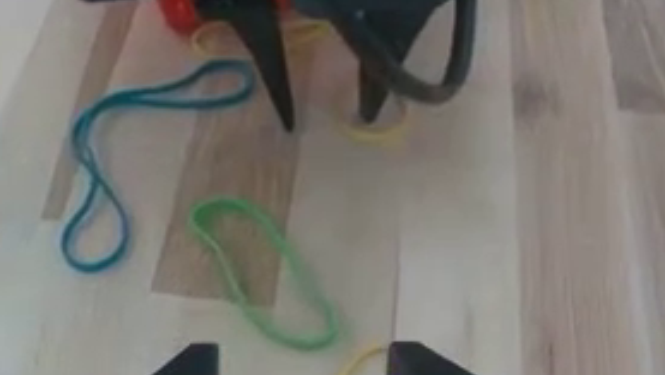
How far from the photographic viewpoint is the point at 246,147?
0.33m

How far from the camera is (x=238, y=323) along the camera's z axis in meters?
0.28

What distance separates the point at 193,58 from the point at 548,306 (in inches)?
7.42

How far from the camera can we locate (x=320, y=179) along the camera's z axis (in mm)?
321

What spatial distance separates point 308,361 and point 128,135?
13.0 centimetres

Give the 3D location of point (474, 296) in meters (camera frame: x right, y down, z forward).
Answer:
(0.051, 0.040, 0.291)

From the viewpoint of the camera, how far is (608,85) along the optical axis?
362mm

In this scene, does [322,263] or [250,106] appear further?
[250,106]

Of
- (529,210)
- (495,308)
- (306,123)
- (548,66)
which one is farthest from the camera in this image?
(548,66)

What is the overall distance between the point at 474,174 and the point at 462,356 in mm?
83

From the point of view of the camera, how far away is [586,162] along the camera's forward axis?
1.093 feet

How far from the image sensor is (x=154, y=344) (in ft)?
0.89

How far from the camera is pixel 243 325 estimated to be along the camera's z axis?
277 mm

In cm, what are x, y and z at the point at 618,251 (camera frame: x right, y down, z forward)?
(10.6, 2.4, 30.7)

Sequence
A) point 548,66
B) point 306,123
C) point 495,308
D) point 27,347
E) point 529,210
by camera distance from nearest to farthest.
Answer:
point 27,347 → point 495,308 → point 529,210 → point 306,123 → point 548,66

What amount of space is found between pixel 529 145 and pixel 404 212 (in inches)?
2.53

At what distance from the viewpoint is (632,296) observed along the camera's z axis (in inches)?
11.62

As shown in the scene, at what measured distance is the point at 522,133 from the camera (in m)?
0.34

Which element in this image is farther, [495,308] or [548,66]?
[548,66]

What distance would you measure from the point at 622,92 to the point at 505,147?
6.4 cm

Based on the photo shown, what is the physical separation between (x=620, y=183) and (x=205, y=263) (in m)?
0.17

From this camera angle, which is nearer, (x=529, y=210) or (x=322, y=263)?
(x=322, y=263)

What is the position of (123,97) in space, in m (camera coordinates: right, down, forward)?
(-0.093, -0.040, 0.342)
